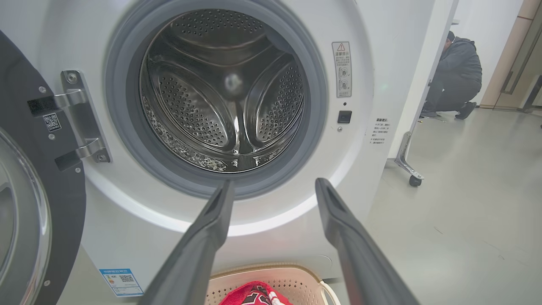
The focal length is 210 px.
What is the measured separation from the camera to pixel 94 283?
1.372ft

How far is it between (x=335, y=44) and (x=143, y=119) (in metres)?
0.31

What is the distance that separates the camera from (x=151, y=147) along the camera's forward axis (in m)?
0.33

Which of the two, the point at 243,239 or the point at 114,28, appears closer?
the point at 114,28

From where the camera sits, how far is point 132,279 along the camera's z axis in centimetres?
44.0

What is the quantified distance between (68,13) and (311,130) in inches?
13.42

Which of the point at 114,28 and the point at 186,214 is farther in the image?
the point at 186,214

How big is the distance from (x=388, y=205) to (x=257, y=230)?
845 millimetres

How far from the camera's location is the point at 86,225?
35.2 centimetres

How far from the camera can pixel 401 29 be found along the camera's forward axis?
0.26m

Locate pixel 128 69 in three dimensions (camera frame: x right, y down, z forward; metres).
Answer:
(-0.194, -0.125, 0.271)

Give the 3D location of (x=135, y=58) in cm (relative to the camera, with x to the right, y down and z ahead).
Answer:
(-18.7, -14.2, 27.4)

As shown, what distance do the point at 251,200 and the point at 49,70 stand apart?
0.35 m

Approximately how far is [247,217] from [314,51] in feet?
0.99

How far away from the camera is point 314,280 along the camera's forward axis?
43.9cm

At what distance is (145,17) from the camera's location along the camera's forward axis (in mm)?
247

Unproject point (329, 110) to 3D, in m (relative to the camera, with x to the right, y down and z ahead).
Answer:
(0.088, -0.080, 0.320)

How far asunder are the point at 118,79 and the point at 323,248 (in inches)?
19.58

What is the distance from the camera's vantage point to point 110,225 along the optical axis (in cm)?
36.0

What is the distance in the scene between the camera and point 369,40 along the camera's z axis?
0.880ft
